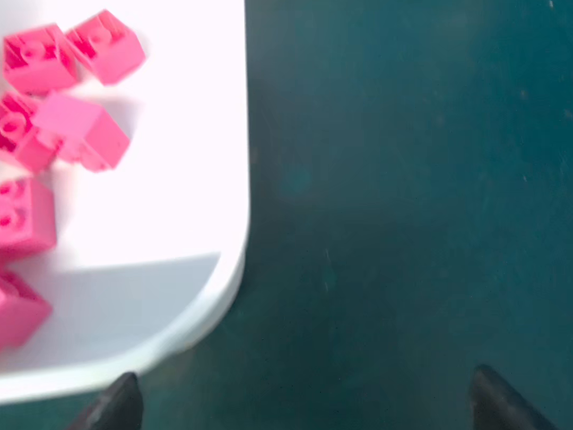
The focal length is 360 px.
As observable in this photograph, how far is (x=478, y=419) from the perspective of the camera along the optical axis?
0.093m

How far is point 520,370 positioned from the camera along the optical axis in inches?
6.35

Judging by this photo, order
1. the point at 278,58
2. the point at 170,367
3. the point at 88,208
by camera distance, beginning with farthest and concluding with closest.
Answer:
the point at 278,58, the point at 88,208, the point at 170,367

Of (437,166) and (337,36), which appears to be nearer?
(437,166)

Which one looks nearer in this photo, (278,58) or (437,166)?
(437,166)

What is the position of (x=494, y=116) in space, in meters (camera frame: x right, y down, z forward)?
(0.129, -0.057, 0.212)

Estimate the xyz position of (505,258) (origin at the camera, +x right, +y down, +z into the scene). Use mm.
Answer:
(112, 20, 180)

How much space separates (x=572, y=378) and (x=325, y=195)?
0.135m

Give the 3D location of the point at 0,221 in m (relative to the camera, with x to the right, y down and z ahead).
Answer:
(-0.133, 0.002, 0.171)

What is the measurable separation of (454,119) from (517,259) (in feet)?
0.275

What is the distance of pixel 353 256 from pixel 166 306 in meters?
0.094

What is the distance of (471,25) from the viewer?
0.791 ft

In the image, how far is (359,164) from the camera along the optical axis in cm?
20.1

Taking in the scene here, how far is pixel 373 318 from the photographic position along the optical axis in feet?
0.561

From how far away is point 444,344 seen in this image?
0.166 m

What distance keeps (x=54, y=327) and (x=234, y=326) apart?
3.25 inches

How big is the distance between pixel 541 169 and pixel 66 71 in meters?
0.283

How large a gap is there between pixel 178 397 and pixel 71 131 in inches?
5.02

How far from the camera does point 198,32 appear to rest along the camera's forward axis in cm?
23.9

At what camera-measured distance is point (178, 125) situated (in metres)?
0.213

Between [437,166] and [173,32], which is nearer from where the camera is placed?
[437,166]

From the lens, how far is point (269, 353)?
0.167 meters

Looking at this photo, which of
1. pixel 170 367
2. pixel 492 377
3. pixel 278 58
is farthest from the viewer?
pixel 278 58
